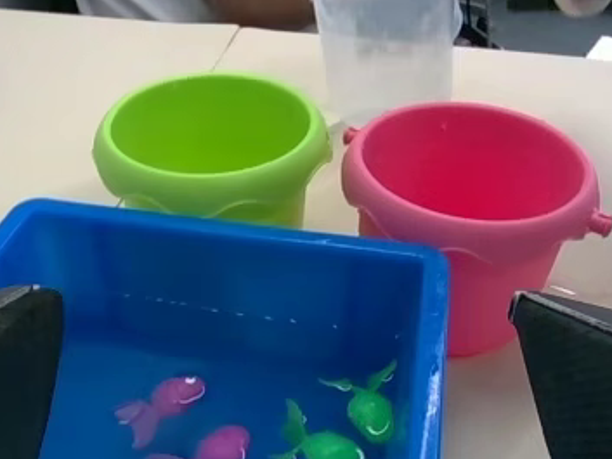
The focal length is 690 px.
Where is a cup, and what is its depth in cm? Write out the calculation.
Pixel: (384, 11)
Edge pixels: (318, 29), (459, 14)
Apparent size = √((459 − 318)² + (29 − 14)²) = 142 px
Physical size ≈ 9.1 cm
Distance = focal length × physical size ÷ apparent size = 690 × 9.1 ÷ 142 = 44.2 cm
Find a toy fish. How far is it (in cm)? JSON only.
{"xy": [222, 449], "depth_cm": 29.2}
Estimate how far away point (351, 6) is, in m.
0.42
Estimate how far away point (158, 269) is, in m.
0.32
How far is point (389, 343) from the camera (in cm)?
30.3
